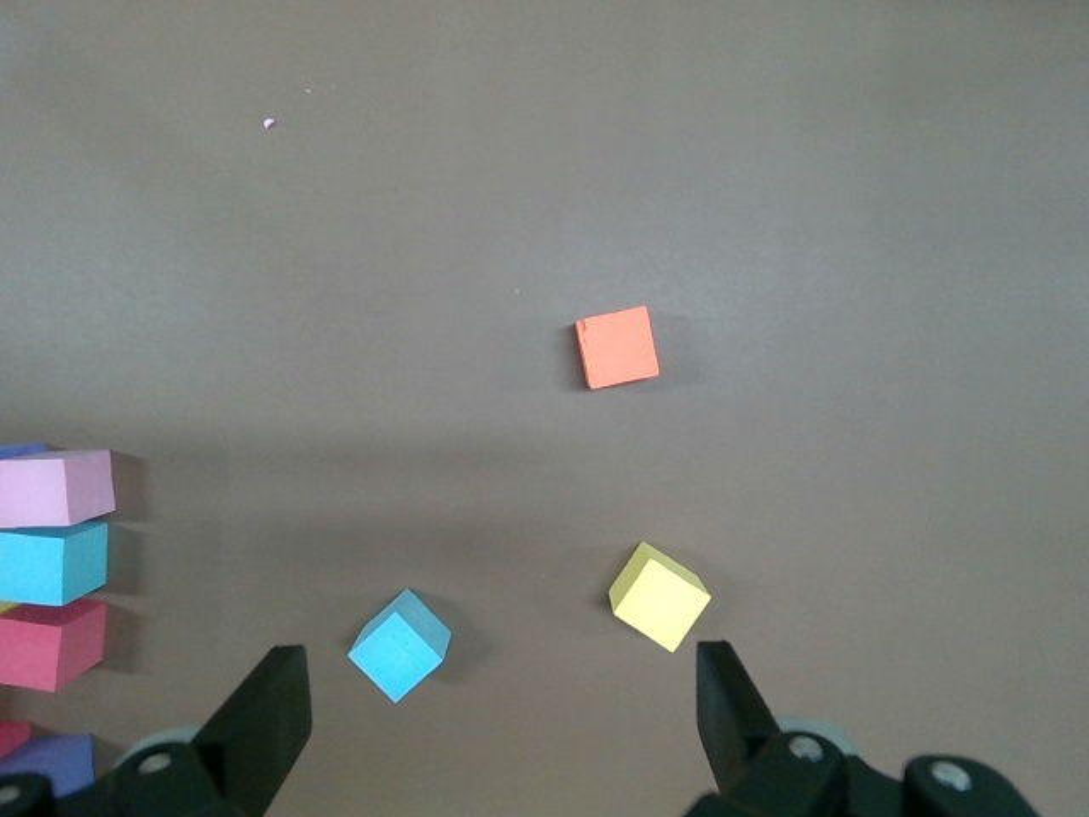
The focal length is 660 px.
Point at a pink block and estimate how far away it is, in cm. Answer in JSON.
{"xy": [57, 487], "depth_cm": 56.1}
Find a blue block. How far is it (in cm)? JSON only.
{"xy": [51, 564], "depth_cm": 56.7}
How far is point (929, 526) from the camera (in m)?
0.620
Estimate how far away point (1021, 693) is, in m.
0.632
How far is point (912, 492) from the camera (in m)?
0.618
